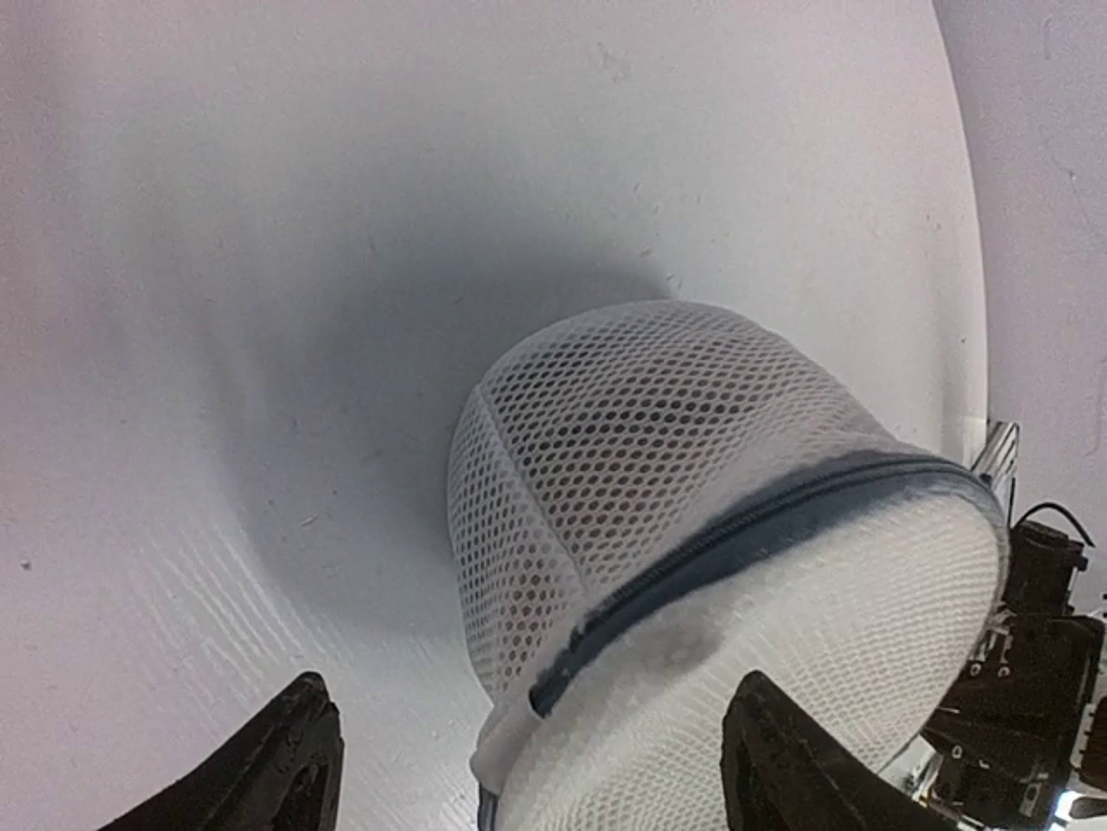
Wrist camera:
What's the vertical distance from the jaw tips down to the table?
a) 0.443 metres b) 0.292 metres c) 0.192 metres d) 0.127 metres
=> d
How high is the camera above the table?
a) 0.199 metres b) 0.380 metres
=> a
